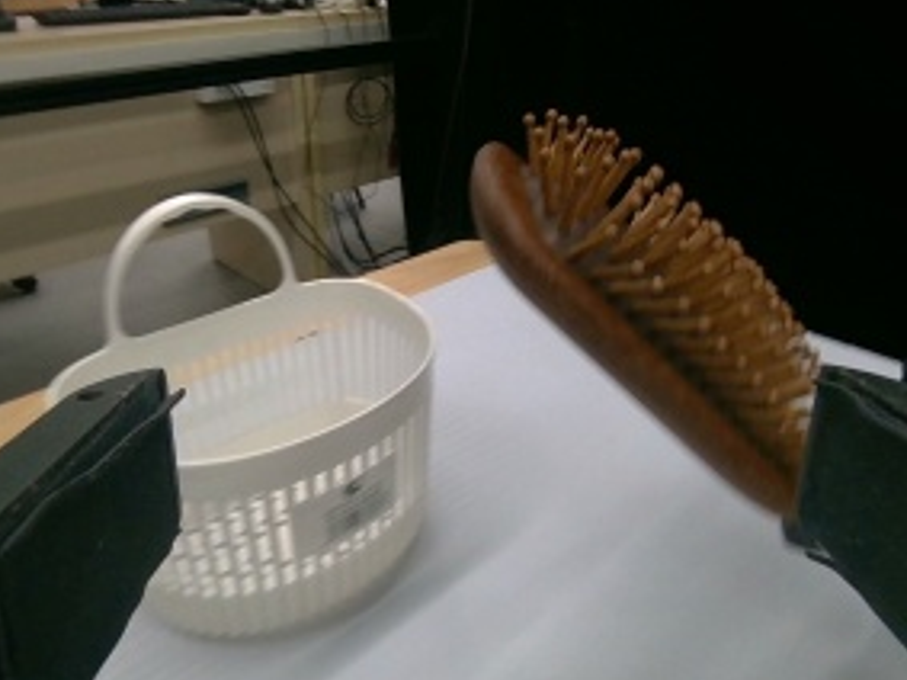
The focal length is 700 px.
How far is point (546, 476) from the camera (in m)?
0.376
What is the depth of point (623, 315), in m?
0.166
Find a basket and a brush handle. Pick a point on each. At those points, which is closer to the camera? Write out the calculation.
Basket: at (299, 367), depth ≈ 35.8 cm
Brush handle: at (549, 283), depth ≈ 16.1 cm
Depths: 16.1 < 35.8
Answer: brush handle
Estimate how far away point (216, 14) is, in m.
1.502
